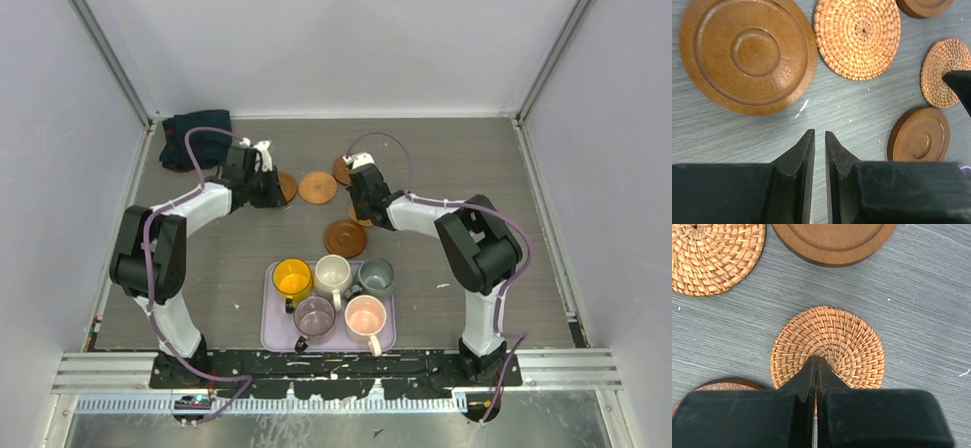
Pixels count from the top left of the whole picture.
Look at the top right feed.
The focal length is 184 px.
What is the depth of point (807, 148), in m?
0.102
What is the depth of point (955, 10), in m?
0.242
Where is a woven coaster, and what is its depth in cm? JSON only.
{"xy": [857, 37], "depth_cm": 19.1}
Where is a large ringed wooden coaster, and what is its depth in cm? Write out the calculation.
Location: (747, 54)
Edge pixels: (682, 57), (816, 57)
Apparent size = 816 - 682 = 134 px
Actual size ≈ 10.8 cm
Distance from the camera = focal length × actual size / apparent size = 184 × 10.8 / 134 = 14.8 cm
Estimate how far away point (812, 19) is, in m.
0.176
